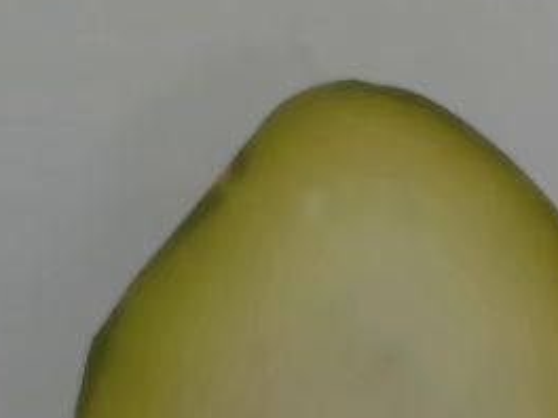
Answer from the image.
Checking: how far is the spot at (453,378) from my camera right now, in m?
0.102 m
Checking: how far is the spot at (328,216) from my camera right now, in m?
0.105 m
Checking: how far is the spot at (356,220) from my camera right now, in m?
0.105 m
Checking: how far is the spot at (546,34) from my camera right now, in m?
0.138 m
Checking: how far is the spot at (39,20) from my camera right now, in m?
0.136 m
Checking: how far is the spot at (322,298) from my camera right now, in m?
0.104 m
